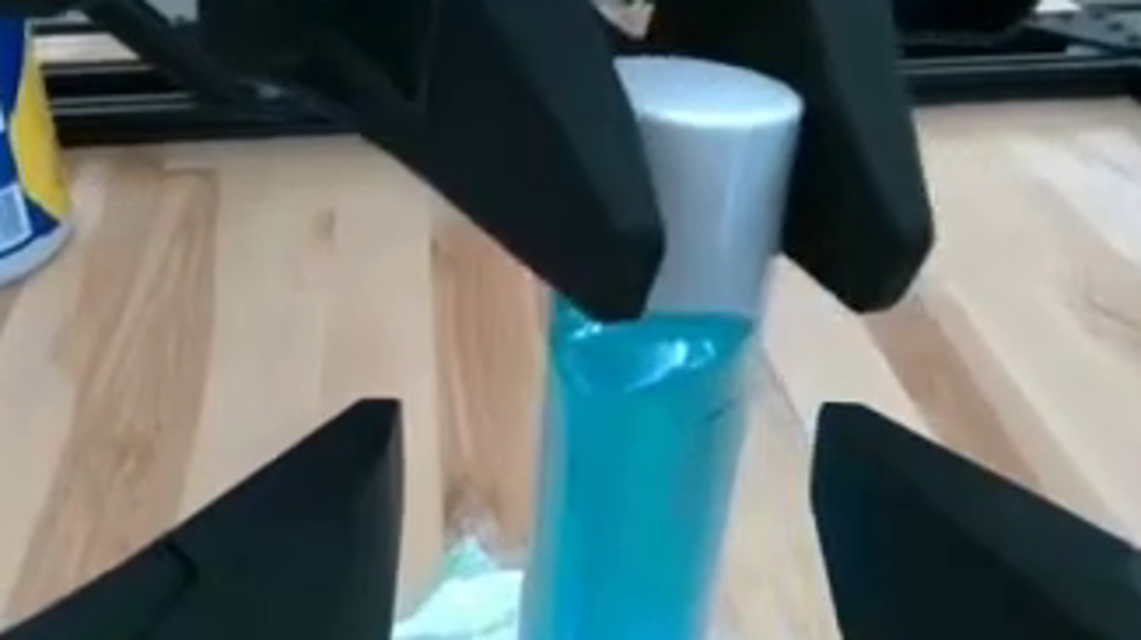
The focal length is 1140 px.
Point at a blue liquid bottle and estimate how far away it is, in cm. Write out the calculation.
Position in the image: (642, 498)
Opposite edges: (544, 455), (729, 489)
Apparent size = √((729 - 544)² + (489 - 455)²) = 188 px
Physical size ≈ 2.0 cm
Depth = focal length × physical size / apparent size = 1140 × 2.0 / 188 = 12.1 cm
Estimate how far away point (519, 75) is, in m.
0.103
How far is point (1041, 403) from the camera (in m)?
0.424
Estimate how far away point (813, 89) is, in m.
0.112
